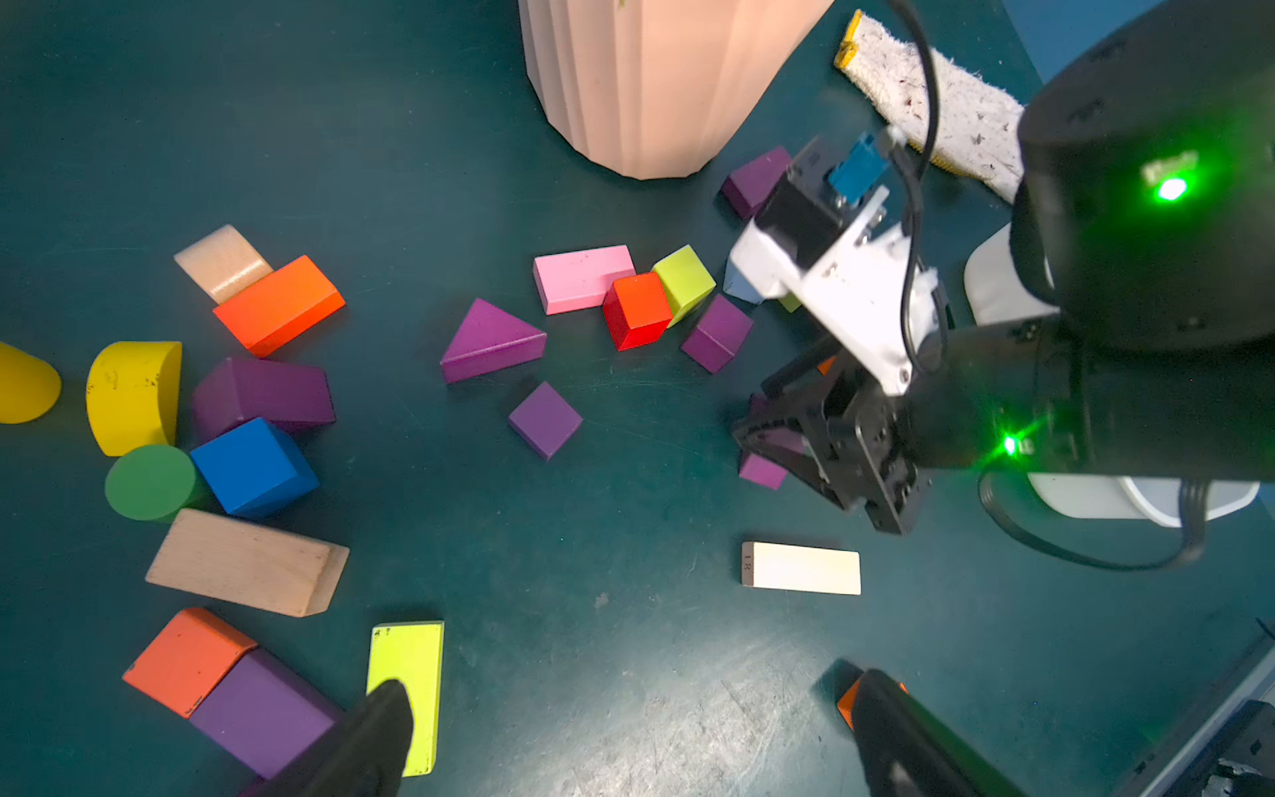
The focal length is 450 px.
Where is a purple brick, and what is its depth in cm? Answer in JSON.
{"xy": [546, 422], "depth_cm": 24.4}
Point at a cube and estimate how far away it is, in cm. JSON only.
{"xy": [635, 305], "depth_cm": 25.6}
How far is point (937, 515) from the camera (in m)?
0.322
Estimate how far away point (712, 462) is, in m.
0.282
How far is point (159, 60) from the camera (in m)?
0.243
